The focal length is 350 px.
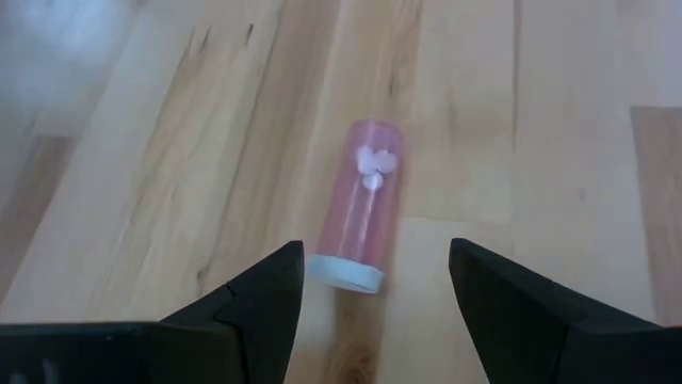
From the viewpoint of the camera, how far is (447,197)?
0.138 metres

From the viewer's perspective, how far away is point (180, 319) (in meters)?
0.060

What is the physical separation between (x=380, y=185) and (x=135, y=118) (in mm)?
139

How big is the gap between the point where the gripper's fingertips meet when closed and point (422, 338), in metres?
0.038

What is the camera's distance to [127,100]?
7.47 inches

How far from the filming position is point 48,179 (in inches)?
7.06

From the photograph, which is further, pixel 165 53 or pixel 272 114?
pixel 165 53

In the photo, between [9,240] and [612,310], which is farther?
[9,240]

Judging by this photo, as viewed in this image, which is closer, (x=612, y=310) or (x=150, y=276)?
(x=612, y=310)

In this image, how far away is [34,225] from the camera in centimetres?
17.0

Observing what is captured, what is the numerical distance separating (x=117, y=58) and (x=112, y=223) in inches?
4.22

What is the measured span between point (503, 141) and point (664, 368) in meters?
0.113

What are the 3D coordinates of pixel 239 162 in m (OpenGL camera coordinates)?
(-0.049, 0.015, -0.162)

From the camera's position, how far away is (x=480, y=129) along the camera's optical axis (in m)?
0.146

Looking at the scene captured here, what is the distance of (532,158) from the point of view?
0.138 m

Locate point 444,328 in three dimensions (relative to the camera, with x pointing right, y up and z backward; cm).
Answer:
(3.6, -4.7, -12.2)

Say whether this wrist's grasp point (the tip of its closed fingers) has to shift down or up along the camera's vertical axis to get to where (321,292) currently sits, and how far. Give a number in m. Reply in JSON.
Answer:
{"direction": "down", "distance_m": 0.019}

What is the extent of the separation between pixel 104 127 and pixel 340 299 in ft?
0.522

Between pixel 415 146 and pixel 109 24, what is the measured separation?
21.2 cm

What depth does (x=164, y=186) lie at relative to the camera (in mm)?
165

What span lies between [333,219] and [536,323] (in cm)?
8.8

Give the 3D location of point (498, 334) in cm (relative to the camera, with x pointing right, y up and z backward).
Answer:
(3.5, -3.2, -7.9)

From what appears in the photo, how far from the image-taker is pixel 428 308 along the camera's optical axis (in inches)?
4.91

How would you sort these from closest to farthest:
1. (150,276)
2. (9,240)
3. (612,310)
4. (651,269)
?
1. (612,310)
2. (651,269)
3. (150,276)
4. (9,240)

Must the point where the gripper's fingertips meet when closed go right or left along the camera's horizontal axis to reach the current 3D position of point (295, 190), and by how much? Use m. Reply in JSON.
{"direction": "left", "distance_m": 0.031}

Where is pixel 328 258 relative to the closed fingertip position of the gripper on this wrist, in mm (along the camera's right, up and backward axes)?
(-15, -1, -3)

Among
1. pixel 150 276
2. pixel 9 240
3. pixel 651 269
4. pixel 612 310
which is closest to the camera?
pixel 612 310
